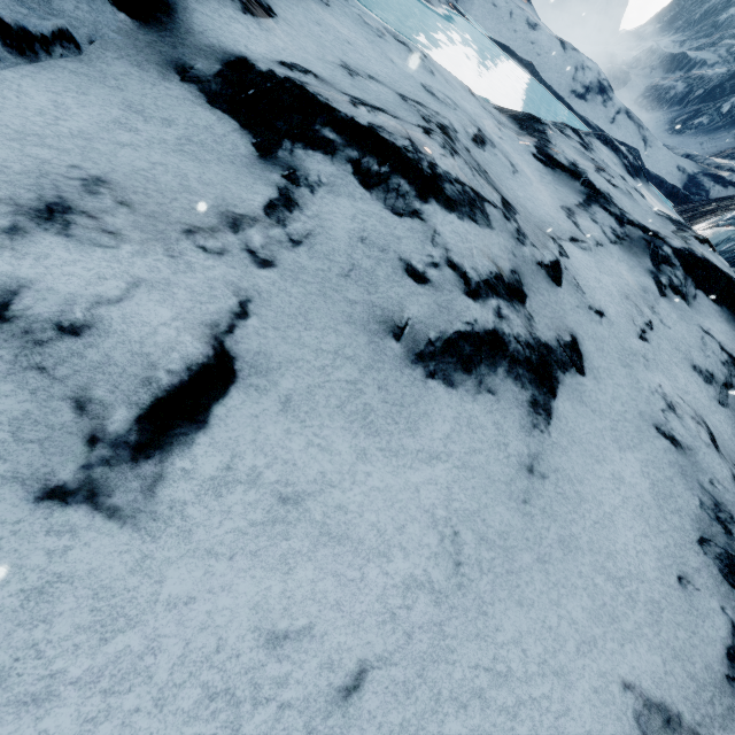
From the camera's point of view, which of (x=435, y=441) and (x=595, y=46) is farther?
(x=595, y=46)

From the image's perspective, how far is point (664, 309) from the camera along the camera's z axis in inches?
279

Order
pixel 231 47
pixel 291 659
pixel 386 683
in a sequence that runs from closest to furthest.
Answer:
pixel 291 659, pixel 386 683, pixel 231 47

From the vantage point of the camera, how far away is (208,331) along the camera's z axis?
2.01 m

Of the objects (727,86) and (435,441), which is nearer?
(435,441)

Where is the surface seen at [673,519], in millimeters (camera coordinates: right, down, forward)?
(2973, 1478, 3570)

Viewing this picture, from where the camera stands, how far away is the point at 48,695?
45.8 inches

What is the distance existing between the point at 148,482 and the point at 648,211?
42.3ft

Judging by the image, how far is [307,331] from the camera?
93.2 inches

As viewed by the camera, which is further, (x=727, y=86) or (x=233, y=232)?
(x=727, y=86)

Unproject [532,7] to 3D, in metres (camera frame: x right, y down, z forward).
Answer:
(15.27, -33.37, 34.06)

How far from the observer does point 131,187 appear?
2293mm

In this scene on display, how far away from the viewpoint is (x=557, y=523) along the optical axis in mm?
2797

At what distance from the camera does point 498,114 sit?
10.6 m

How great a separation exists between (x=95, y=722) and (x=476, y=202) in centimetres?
494

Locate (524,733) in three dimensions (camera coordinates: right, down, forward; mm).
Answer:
(786, 1835, 1844)

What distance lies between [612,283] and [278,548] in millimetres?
7050

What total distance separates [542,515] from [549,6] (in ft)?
313

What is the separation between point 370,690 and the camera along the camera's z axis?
1605 mm

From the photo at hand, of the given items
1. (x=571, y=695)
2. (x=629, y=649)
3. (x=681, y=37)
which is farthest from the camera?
(x=681, y=37)

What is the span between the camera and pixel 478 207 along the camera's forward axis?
4359 mm

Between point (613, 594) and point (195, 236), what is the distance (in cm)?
381

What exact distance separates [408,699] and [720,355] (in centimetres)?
870
